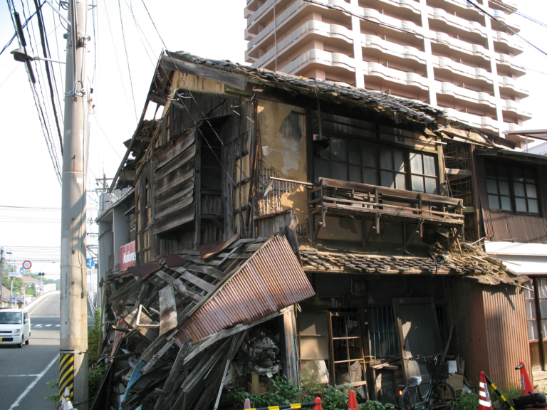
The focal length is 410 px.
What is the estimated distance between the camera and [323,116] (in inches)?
433

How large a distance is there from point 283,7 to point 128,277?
35.0 meters

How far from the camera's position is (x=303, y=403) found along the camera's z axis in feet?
23.0

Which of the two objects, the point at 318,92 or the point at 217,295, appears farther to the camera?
the point at 318,92

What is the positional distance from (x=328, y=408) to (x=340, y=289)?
311cm

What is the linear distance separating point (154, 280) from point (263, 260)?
15.6ft

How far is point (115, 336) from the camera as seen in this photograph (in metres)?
9.57

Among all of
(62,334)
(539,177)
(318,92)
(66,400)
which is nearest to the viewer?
(66,400)

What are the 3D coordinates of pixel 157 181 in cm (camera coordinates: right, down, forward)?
(-395, -81, 1379)

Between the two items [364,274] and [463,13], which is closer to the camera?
[364,274]

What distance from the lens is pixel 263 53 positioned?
44.4 meters

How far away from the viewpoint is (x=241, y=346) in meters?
8.00

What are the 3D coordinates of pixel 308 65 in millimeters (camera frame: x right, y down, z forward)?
(3183, -12895, 37500)

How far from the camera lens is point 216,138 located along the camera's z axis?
12.2m

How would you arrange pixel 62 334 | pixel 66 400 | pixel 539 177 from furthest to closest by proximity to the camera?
1. pixel 539 177
2. pixel 62 334
3. pixel 66 400

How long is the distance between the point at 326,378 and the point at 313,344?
76 centimetres

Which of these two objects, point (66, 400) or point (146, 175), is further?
point (146, 175)

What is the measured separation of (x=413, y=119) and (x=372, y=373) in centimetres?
666

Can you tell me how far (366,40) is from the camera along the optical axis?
39.7m

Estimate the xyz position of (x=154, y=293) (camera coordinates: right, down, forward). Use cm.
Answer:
(-305, 228, 1046)

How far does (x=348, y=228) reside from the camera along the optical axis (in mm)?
10773

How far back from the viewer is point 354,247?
35.3 feet

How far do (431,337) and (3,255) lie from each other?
40871 millimetres
